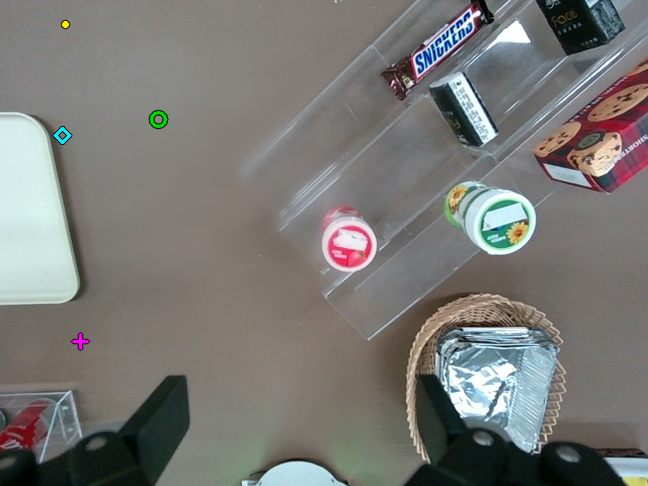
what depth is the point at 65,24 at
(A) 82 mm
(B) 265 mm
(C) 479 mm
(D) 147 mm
(C)
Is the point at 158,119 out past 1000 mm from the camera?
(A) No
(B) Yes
(A)
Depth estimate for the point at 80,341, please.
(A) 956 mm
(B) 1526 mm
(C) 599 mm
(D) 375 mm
(C)
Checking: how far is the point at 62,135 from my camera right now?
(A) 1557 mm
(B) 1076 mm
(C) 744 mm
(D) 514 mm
(D)
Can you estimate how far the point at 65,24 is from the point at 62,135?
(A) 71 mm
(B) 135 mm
(B)
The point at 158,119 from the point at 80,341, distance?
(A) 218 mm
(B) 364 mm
(B)
